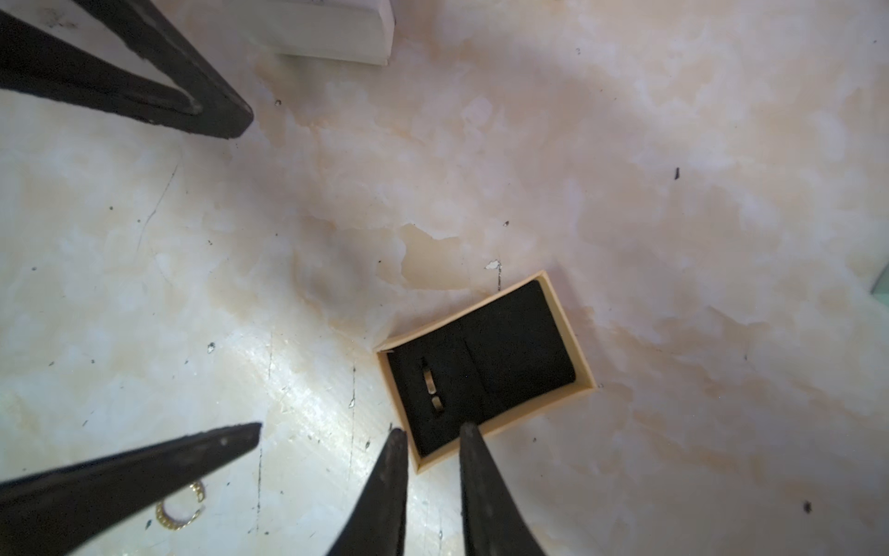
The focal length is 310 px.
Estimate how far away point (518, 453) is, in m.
0.143
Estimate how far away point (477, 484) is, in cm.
7.0
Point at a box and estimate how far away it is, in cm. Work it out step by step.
Position in the image: (489, 365)
Edge pixels: (396, 409), (571, 330)
Size in the image = sqrt((571 - 396)**2 + (409 - 330)**2) = 192 px
Actual size ~ 7.9 cm
Distance = focal length * actual size / size in the image = 310 * 7.9 / 192 = 12.8 cm
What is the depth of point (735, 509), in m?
0.137
